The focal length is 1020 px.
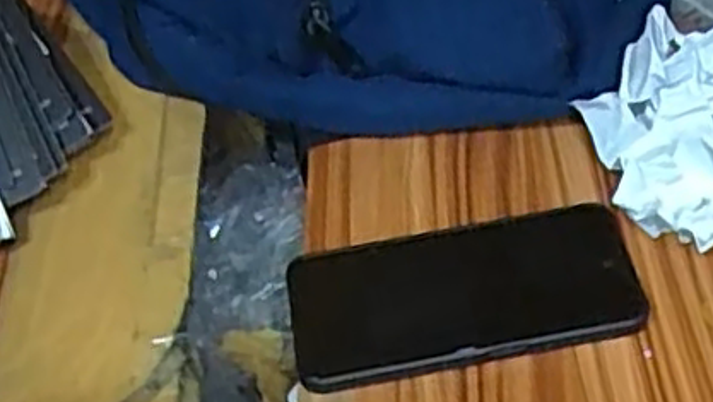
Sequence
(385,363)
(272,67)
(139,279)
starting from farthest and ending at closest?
(272,67), (139,279), (385,363)

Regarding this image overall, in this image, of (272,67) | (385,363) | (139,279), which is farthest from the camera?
(272,67)

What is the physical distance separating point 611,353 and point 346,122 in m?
0.21

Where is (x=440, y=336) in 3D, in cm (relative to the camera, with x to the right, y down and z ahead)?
(4.0, 6.5, 49.1)

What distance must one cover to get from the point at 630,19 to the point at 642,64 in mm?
29

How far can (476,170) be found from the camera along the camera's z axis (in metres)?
0.59

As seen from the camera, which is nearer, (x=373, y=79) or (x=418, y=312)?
(x=418, y=312)

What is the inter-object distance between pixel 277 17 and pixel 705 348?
0.960 ft

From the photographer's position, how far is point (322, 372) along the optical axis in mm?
485

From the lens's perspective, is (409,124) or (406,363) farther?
(409,124)

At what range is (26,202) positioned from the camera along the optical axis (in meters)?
0.58

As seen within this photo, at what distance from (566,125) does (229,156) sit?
25.1 centimetres

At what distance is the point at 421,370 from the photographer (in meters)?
0.49

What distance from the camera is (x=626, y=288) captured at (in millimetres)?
495

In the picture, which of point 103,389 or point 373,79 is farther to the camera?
point 373,79

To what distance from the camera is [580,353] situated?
486mm

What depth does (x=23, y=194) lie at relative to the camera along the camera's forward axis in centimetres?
57.8

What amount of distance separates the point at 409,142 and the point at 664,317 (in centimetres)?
18.2

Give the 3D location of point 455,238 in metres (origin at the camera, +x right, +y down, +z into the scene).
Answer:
(0.051, 0.019, 0.527)

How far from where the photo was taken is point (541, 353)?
49.0 cm

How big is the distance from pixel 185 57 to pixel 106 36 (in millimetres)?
85

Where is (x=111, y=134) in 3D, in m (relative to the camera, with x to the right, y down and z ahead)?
(-0.146, -0.040, 0.621)

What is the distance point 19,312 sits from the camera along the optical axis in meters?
0.54
